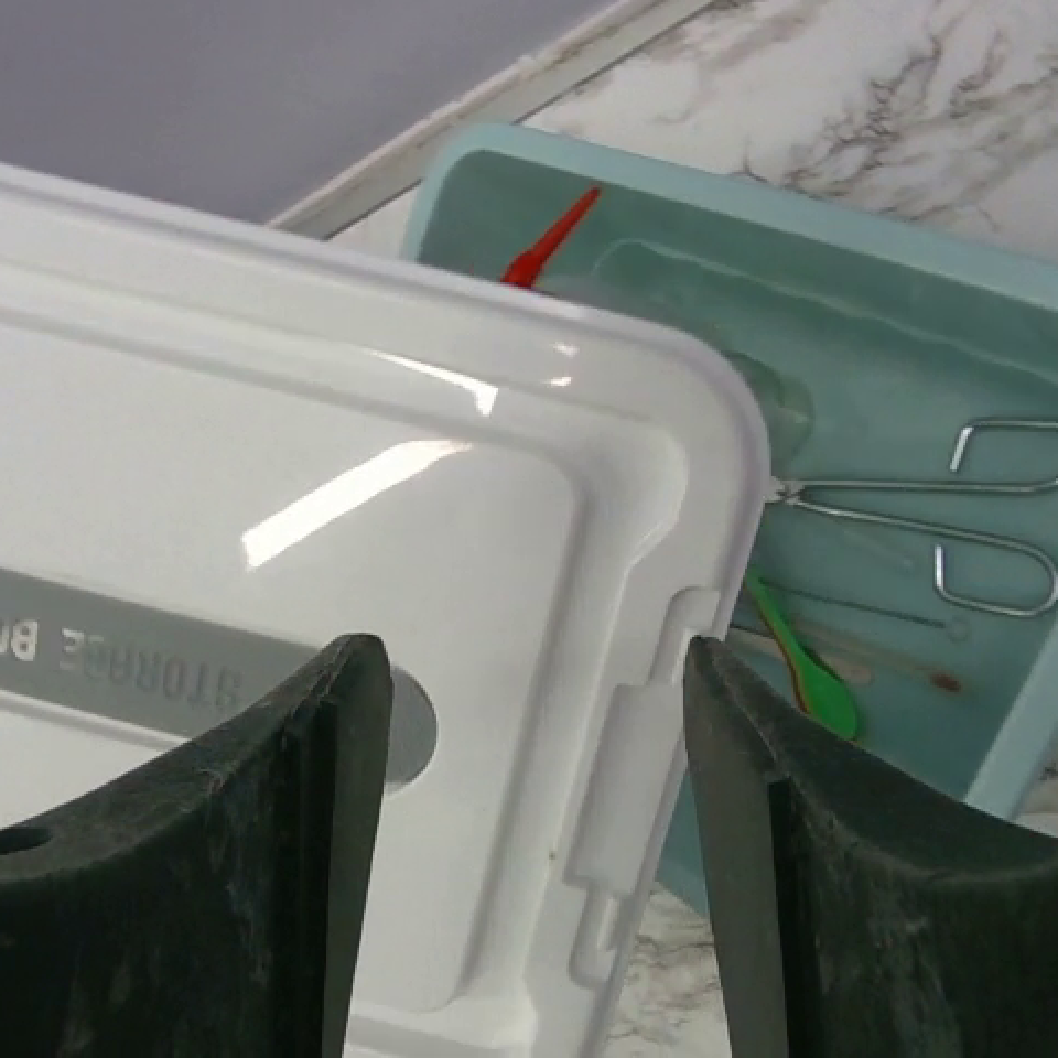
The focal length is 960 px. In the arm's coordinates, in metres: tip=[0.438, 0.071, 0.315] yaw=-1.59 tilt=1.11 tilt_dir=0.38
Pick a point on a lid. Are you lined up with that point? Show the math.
Lid: pixel (113, 552)
Going straight down, the gripper lands at: (1010, 637)
Gap right in the image ≈ -0.123 m
Gap up in the image ≈ 0.023 m
Image right, in the arm's axes = (cos(yaw), sin(yaw)) = (cos(-1.59), sin(-1.59)) = (-0.019, -1.000)
Image up, in the arm's axes = (-sin(yaw), cos(yaw)) = (1.000, -0.019)
Move = gap right * image right + gap up * image up = -0.123 * (-0.019, -1.000) + 0.023 * (1.000, -0.019) = (0.025, 0.123) m
Goal = tip + move = (0.438, 0.071) + (0.025, 0.123) = (0.463, 0.194) m
Length of the move = sqrt(0.025^2 + 0.123^2) = 0.126 m
Lined up (within 0.02 m)? 0.126 >= 0.02, so no
